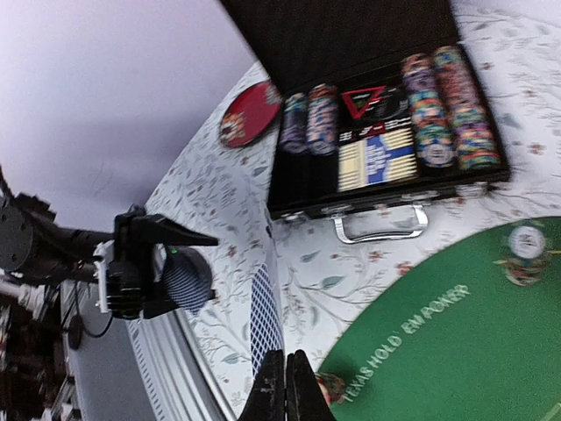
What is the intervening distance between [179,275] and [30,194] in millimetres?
630

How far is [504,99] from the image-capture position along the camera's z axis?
10.83 inches

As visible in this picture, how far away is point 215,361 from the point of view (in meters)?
0.375

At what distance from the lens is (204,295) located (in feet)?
0.773

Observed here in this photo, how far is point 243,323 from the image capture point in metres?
0.376

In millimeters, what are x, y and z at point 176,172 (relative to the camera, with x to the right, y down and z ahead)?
(-239, -83, 647)

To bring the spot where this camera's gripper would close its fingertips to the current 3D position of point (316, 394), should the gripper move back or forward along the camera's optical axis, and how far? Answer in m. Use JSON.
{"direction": "back", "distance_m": 0.028}

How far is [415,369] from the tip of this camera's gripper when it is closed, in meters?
0.211

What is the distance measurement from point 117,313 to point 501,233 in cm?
33.6

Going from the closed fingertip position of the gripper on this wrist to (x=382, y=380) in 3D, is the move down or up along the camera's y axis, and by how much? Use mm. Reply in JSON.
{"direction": "down", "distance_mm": 114}

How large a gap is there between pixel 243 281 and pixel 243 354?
0.336ft

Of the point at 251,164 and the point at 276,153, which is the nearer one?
the point at 276,153

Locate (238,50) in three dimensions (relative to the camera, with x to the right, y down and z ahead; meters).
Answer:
(-0.108, -0.396, 0.673)

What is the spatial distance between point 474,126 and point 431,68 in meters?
0.110

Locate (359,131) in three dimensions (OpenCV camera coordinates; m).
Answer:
(0.100, -0.099, 0.366)

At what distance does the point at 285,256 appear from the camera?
38.1cm

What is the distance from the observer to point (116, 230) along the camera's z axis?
24.7 cm

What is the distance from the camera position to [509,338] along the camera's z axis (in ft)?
0.635

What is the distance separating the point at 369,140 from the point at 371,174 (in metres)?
0.047

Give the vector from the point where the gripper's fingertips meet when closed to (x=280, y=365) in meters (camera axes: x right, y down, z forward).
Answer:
(-0.002, -0.006, -0.012)

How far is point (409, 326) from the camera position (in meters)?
0.255

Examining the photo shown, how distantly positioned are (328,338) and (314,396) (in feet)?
0.848

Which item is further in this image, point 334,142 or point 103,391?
point 103,391

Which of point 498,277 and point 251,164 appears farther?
point 251,164

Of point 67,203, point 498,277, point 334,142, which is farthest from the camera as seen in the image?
point 67,203

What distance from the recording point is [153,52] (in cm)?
57.2

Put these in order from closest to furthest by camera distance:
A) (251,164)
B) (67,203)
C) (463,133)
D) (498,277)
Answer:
(498,277) < (463,133) < (251,164) < (67,203)
